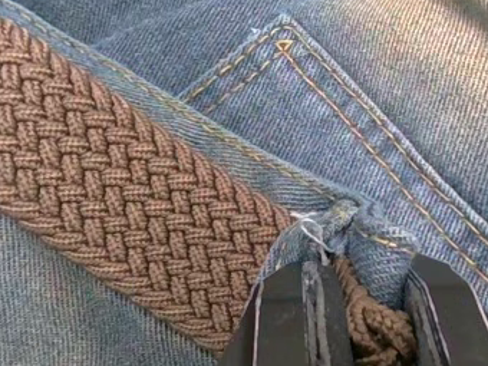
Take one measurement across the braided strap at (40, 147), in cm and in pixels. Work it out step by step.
Real size ≈ 3.1 cm
Edge pixels: (0, 207), (91, 75)
Apparent size = √((91 - 0)² + (207 - 75)²) = 160 px
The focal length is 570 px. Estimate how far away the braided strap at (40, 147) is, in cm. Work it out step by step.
Depth = focal length × real size / apparent size = 570 × 3.1 / 160 = 11.0 cm
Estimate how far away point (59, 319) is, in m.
0.105
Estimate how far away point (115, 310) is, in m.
0.101
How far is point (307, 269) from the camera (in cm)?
8.4
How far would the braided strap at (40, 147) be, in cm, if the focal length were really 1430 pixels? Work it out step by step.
Depth = focal length × real size / apparent size = 1430 × 3.1 / 160 = 27.7 cm
